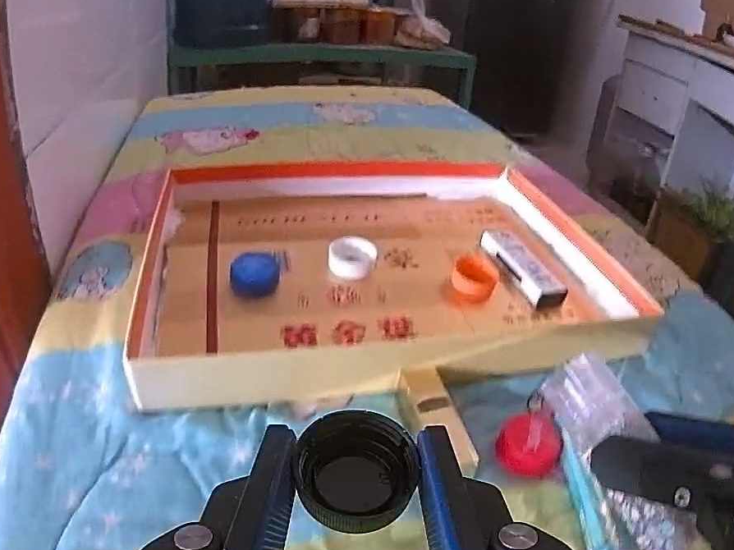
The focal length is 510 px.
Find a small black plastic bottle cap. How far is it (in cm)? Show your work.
Location: (353, 463)
Endpoints: (355, 410), (355, 533)
Apparent size = 533 - 410 = 123 px
Real size ≈ 3.0 cm
Distance from the camera = focal length · real size / apparent size = 510 · 3.0 / 123 = 12.4 cm
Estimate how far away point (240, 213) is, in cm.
38.6
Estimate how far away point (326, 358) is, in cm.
22.6
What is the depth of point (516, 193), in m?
0.43
